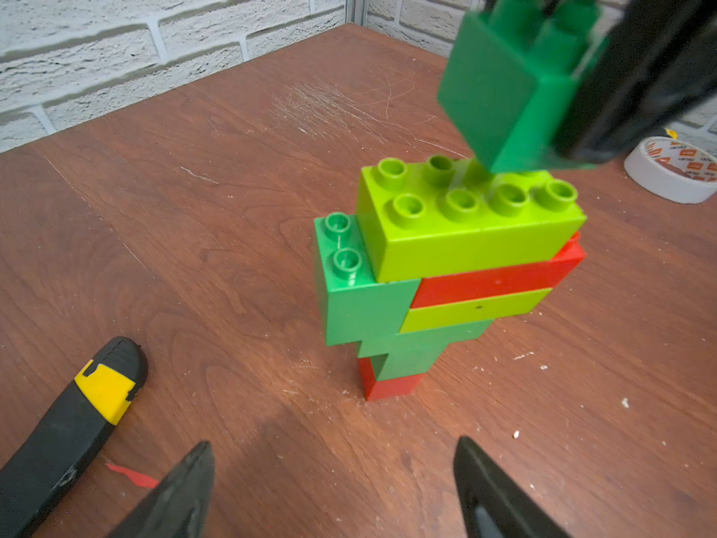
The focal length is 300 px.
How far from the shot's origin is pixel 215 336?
8.61 inches

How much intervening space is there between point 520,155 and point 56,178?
429 millimetres

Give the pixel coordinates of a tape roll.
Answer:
[676,169]

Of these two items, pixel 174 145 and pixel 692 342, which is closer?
pixel 692 342

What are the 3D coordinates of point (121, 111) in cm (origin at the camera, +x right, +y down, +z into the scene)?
(-31.0, -19.2, 37.7)

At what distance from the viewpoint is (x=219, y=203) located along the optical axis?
11.77 inches

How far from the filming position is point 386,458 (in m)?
0.187

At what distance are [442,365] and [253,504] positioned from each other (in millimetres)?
148

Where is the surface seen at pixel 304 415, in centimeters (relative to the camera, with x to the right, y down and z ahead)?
(-3.7, 9.1, 19.5)

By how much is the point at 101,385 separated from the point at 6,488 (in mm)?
58

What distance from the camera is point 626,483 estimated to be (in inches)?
7.71

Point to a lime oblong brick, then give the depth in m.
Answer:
(467, 223), 0.083 m

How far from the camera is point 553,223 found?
8.7 cm

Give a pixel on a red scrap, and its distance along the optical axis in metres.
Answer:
[132, 475], 0.164 metres

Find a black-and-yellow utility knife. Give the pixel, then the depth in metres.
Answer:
[67, 428], 0.160 metres

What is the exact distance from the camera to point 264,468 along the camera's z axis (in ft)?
0.576

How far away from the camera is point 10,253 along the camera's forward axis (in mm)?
242

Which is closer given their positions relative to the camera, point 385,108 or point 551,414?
point 551,414

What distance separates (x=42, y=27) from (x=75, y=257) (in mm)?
271

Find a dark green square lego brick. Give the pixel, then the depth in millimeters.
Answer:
(505, 88), 66 millimeters

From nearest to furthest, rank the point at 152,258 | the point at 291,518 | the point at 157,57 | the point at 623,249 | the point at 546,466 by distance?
the point at 291,518, the point at 546,466, the point at 152,258, the point at 623,249, the point at 157,57

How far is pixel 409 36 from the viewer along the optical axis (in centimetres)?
62.5
